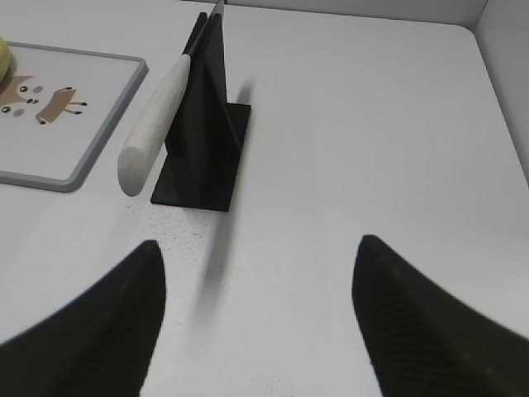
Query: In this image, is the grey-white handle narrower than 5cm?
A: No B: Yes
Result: B
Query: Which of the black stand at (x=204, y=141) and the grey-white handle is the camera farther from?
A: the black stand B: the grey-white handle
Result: A
